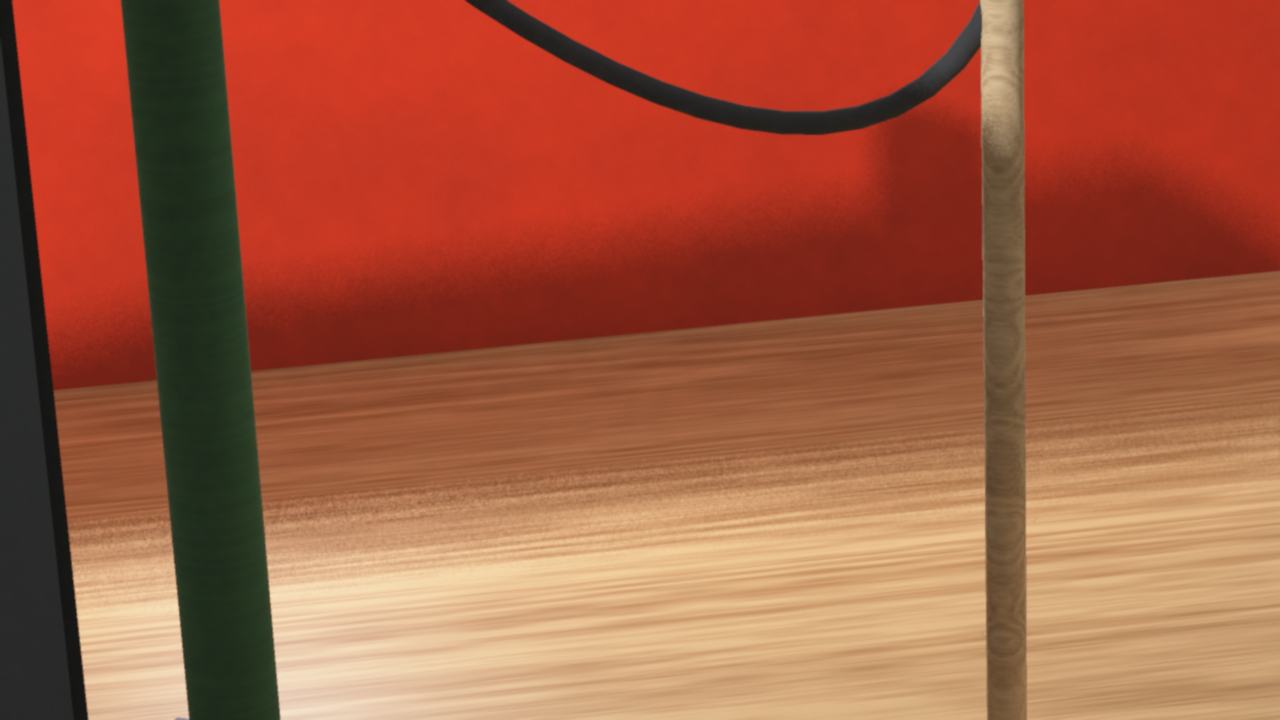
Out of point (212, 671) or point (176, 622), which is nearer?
point (212, 671)

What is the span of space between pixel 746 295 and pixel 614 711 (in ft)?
1.310

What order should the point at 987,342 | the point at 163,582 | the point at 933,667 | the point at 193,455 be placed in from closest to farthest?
the point at 987,342 → the point at 193,455 → the point at 933,667 → the point at 163,582

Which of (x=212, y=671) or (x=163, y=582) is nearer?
(x=212, y=671)

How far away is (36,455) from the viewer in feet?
2.420

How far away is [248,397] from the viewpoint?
3.801 ft

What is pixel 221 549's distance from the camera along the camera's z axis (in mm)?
1166

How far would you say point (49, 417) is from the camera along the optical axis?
0.743 metres

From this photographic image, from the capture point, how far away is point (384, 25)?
159.4 centimetres

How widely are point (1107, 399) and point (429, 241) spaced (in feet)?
1.017

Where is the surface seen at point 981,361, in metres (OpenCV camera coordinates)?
(0.151, 0.001, 1.612)

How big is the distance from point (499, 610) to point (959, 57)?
0.417m

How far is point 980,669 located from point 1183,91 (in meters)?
0.435

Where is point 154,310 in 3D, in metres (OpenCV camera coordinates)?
(-0.152, -0.016, 1.144)

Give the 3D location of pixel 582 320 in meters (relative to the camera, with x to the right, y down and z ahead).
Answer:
(-0.026, -0.018, 1.657)

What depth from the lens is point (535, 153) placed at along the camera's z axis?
1626mm

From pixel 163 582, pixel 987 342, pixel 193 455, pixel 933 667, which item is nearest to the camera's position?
pixel 987 342

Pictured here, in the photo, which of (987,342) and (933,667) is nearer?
(987,342)

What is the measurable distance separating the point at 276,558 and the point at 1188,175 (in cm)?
49.1

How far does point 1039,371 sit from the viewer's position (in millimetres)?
1598

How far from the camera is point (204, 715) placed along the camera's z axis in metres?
1.190

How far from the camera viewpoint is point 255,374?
64.37 inches

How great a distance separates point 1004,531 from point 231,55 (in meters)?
0.606
